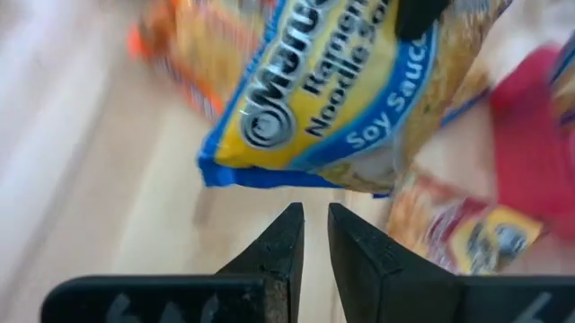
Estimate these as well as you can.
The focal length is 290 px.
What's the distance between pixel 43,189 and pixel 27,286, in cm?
6.3 cm

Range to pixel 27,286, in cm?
18.0 cm

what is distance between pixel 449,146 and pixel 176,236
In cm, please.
27.6 cm

